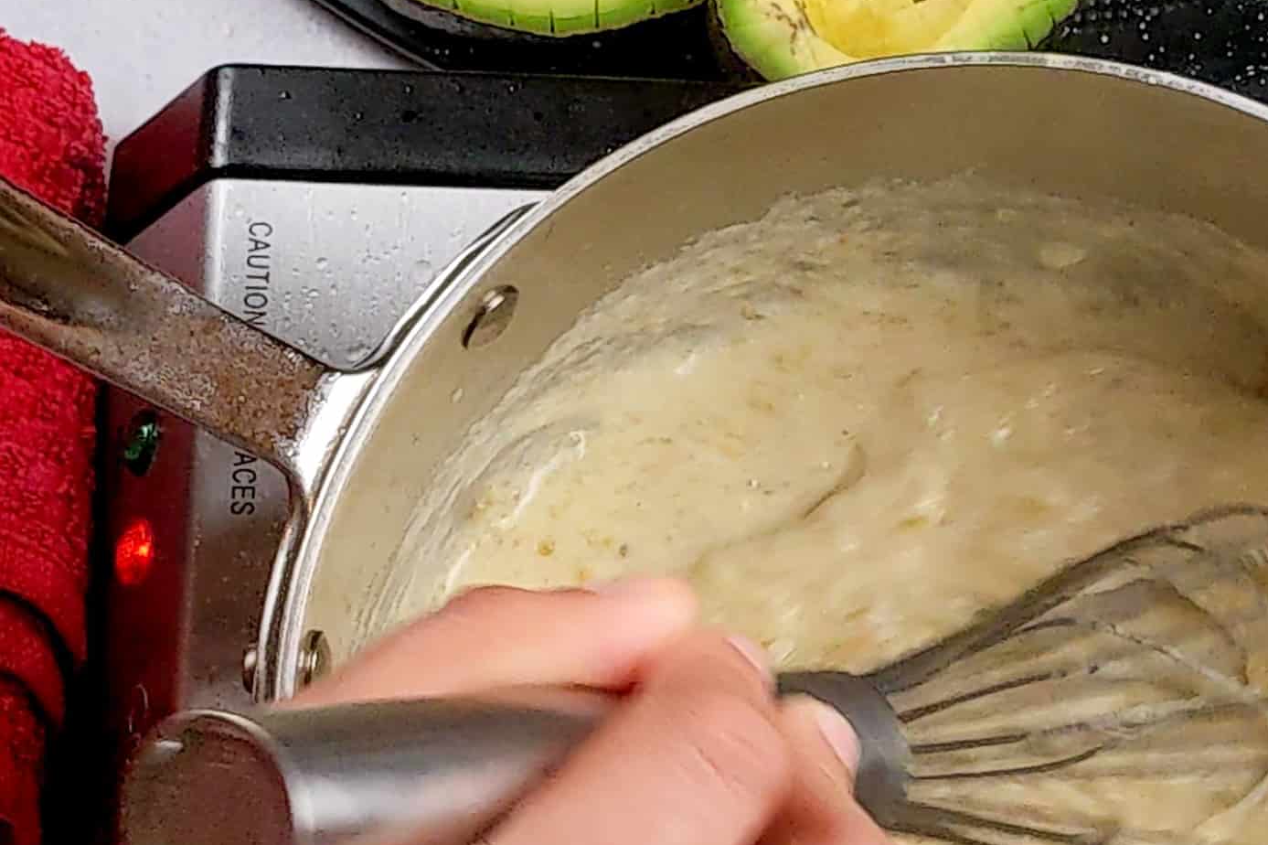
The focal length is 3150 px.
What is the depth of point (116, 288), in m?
0.514
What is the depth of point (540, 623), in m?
0.446
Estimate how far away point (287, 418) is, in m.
0.530
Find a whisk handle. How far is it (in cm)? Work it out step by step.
Pixel: (382, 791)
Endpoints: (124, 836), (888, 706)
Size in the image = √((888 − 124)² + (836 − 706)²) = 775 px
True size ≈ 9.5 cm
Depth = focal length × true size ÷ size in the image = 3150 × 9.5 ÷ 775 = 38.6 cm
